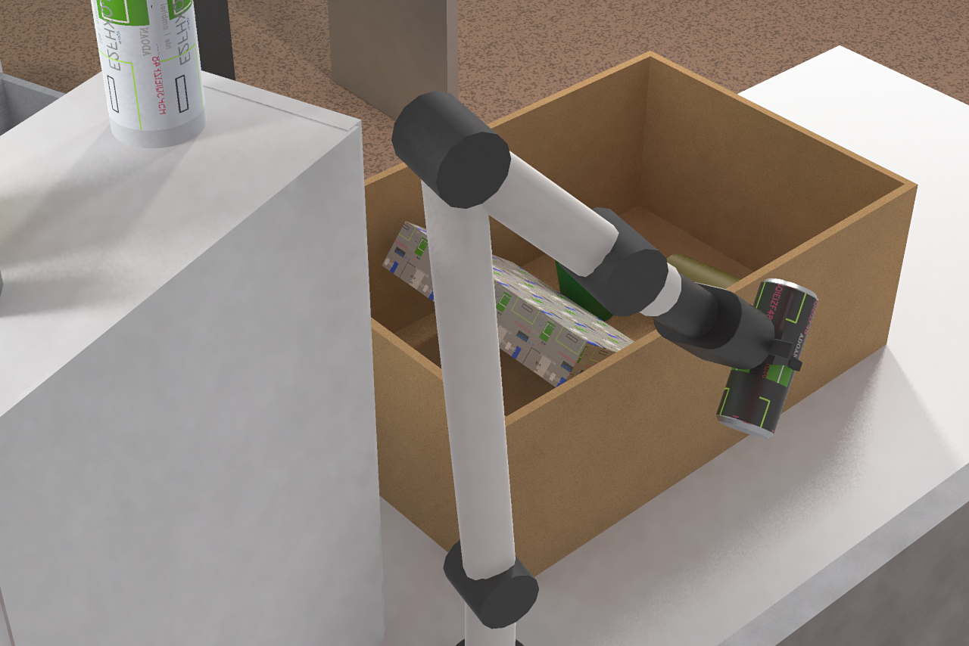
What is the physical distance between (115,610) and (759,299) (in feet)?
2.06

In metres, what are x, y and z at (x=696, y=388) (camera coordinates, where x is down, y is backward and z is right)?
(0.066, -1.643, 0.214)

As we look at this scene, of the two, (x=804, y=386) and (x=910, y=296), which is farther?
(x=910, y=296)

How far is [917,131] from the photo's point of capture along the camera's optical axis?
227.4 cm

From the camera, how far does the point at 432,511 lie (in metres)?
1.62

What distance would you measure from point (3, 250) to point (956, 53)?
144.13 inches

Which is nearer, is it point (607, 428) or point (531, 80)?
point (607, 428)

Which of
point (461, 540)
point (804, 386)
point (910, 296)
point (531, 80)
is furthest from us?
point (531, 80)

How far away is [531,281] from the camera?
6.072 feet

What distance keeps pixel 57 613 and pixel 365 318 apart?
0.36m

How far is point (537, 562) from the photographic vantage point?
1592 mm

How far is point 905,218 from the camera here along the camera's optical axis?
70.03 inches

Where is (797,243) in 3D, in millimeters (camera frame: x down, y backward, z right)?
(-94, -1924, 369)

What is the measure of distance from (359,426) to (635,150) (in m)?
0.82

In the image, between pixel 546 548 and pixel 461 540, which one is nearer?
pixel 461 540

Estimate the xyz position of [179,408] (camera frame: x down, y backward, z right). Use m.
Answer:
(0.058, -1.103, -0.206)

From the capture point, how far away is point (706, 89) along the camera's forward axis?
1.94 m

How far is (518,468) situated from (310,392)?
0.961 ft

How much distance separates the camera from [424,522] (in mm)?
1639

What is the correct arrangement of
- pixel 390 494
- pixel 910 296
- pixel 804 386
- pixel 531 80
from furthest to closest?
pixel 531 80 → pixel 910 296 → pixel 804 386 → pixel 390 494

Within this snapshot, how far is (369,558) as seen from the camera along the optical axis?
1.45m

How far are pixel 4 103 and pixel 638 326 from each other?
83.0cm

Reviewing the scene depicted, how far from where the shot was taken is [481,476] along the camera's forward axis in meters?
1.29
